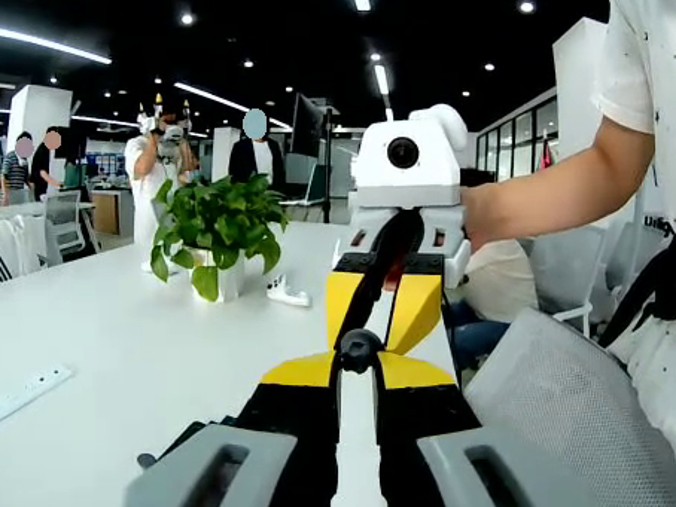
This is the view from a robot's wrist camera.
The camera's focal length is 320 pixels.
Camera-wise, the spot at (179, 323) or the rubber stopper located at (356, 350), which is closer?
rubber stopper located at (356, 350)

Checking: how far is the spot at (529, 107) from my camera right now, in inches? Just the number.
139

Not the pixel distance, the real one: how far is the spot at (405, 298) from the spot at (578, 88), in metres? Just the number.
2.64

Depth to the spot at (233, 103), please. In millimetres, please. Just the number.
4887

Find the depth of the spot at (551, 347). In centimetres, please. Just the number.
30

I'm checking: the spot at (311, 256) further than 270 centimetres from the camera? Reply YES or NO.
NO

